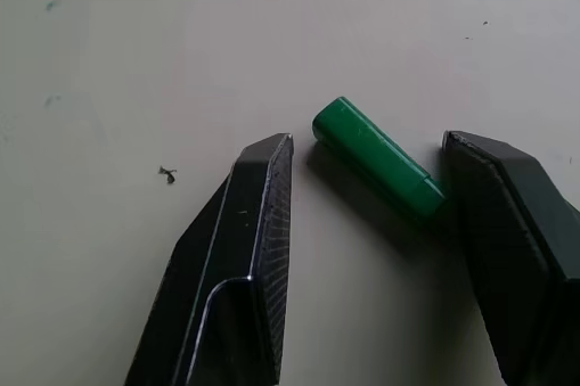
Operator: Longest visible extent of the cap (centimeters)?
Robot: That's around 3.2 centimeters.
